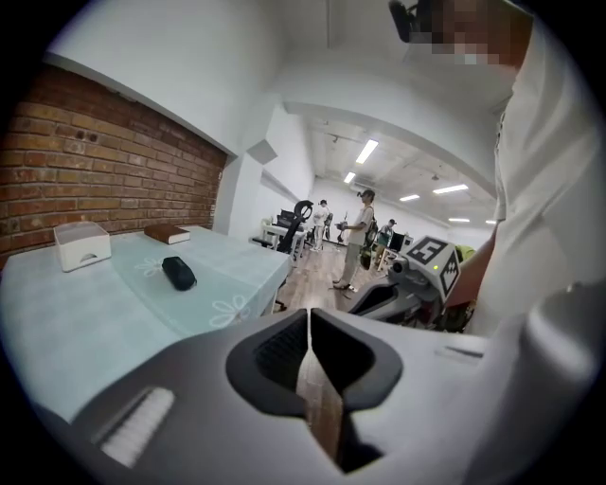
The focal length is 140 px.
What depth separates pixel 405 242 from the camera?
3.326 metres

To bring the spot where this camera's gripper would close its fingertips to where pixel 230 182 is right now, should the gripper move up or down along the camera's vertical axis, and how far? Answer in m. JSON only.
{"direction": "up", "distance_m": 0.601}

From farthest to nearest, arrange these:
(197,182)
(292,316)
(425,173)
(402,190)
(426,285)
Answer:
(402,190) → (425,173) → (197,182) → (426,285) → (292,316)

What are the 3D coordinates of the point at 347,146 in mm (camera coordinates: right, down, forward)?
(1101, -2418, 3160)

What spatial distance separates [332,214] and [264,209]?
3.110 m

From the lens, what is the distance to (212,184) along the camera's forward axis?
1097 mm

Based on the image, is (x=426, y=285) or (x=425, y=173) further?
(x=425, y=173)

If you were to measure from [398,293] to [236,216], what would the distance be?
1.434m

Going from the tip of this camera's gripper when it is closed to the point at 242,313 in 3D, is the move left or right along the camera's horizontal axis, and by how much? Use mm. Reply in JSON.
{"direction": "left", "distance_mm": 182}

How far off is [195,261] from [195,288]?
0.190 m

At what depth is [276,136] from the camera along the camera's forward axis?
1.274m

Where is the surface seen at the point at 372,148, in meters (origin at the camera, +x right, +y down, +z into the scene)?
(1.515, -2.078, 2.679)

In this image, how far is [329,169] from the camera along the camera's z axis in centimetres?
472.8

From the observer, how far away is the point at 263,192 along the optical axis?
2.124m

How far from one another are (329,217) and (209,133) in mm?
4383

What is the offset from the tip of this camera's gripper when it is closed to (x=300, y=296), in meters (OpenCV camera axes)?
(-0.064, 0.720, 1.784)

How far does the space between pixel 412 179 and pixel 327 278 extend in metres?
3.816

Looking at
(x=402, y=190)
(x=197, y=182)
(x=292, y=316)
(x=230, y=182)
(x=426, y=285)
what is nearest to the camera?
(x=292, y=316)

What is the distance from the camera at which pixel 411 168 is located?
294.7cm

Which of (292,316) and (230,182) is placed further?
(230,182)

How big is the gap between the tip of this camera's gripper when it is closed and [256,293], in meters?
0.393

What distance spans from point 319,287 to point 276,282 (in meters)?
1.717

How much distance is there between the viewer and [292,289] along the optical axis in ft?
6.637

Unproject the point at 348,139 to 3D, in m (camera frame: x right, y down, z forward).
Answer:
(1.042, -2.396, 2.869)

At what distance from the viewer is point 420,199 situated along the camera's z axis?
4.166m

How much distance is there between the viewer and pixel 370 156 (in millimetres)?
3234

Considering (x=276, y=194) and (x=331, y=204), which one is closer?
(x=276, y=194)
